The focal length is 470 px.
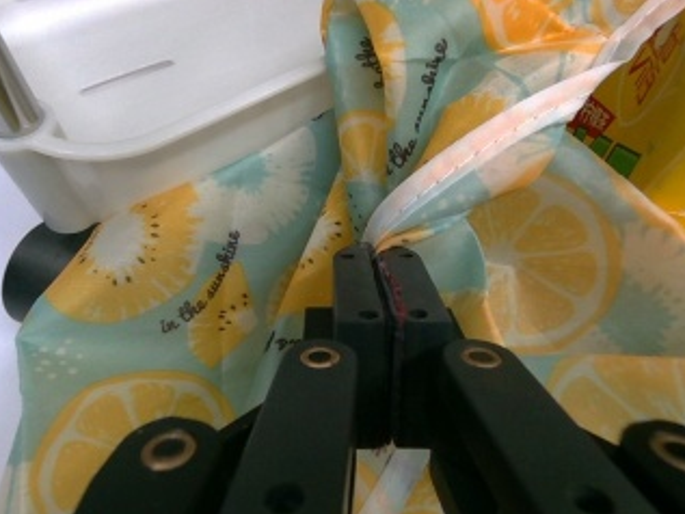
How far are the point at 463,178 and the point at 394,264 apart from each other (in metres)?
0.027

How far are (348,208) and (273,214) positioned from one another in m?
0.024

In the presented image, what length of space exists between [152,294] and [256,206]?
0.121ft

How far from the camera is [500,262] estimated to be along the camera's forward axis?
13.0 cm

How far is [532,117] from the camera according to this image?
0.343 feet

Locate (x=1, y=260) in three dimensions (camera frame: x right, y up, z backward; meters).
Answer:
(-0.126, -0.001, -0.168)

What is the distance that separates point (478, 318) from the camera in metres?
0.101

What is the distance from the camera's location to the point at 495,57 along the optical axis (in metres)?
0.117

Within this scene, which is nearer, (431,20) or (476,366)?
(476,366)

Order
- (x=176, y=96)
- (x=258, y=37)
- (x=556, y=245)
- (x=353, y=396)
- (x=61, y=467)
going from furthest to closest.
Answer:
1. (x=258, y=37)
2. (x=176, y=96)
3. (x=556, y=245)
4. (x=61, y=467)
5. (x=353, y=396)

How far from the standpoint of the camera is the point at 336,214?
12.7 centimetres

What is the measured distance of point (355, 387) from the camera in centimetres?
6.5

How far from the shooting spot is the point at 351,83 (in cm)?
11.7

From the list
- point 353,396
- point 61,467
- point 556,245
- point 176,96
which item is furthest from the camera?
point 176,96

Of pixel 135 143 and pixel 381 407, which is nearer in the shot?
pixel 381 407

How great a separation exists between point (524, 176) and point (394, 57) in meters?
0.041

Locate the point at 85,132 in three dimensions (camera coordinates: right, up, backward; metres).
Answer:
(-0.088, 0.042, -0.156)

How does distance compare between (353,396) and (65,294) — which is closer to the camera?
(353,396)

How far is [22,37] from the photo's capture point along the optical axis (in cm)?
17.4

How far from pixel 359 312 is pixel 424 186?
3.7 cm

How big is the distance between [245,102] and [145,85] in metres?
0.074

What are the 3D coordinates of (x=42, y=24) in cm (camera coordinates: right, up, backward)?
(-11.8, 9.2, -17.9)

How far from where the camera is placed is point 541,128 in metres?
0.107
